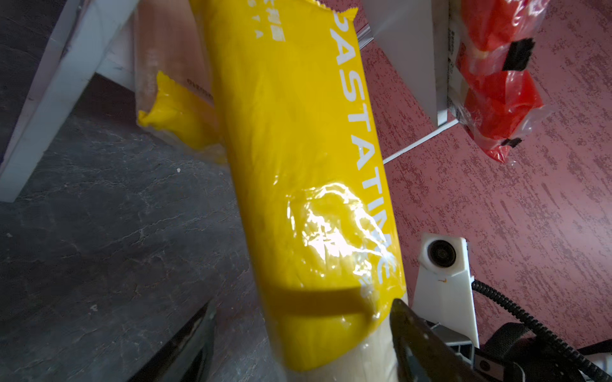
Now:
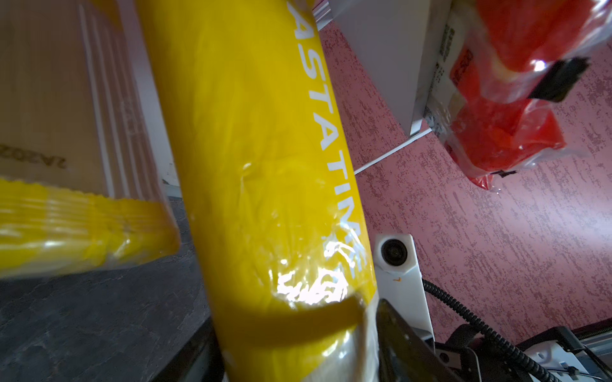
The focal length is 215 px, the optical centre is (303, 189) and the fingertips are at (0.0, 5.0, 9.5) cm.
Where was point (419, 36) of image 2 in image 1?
[429, 38]
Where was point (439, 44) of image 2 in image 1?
[447, 44]
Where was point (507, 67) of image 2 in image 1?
[479, 49]
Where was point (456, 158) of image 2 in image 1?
[472, 135]
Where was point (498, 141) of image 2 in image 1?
[494, 110]
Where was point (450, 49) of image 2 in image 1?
[454, 45]
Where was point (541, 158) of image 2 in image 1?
[532, 121]
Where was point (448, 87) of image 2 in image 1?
[457, 75]
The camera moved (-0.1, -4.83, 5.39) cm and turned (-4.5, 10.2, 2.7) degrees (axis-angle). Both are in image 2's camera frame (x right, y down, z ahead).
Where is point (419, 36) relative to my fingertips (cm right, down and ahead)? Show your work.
Match in image 1: (429, 38)
Lens distortion: small
Corrected for the turn = (429, 38) rotated by (4.5, -10.2, -2.7) degrees = (380, 20)
Parallax in x = 380 - 419 = -39 px
Pixels from centre = 380 - 303 = 77 px
Depth = (focal length × move right - pixels from centre × move ahead) / parallax = (215 × (-0.1) - 77 × 5.39) / (-39) = (-21.5 - 415.03) / (-39) = -436.53 / (-39) = 11.2 cm
Right of the camera ≈ 6.0 cm
Down from the camera ≈ -7.5 cm
Offset = (right, down, depth) - fingertips = (6.0, -7.5, 11.2) - (0.0, 5.0, 9.5) = (6.0, -12.5, 1.7) cm
Would closing now pinch that exact spot? no
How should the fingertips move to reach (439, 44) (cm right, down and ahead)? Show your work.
Match in image 1: (447, 44)
Lens distortion: small
Corrected for the turn = (447, 44) rotated by (4.5, -10.2, -2.7) degrees = (396, 28)
Parallax in x = 396 - 439 = -43 px
Pixels from centre = 396 - 303 = 93 px
Depth = (focal length × move right - pixels from centre × move ahead) / parallax = (215 × (-0.1) - 93 × 5.39) / (-43) = (-21.5 - 501.27) / (-43) = -522.77 / (-43) = 12.2 cm
Right of the camera ≈ 7.8 cm
Down from the camera ≈ -7.8 cm
Offset = (right, down, depth) - fingertips = (7.8, -7.8, 12.2) - (0.0, 5.0, 9.5) = (7.8, -12.8, 2.7) cm
Would closing now pinch that exact spot? no
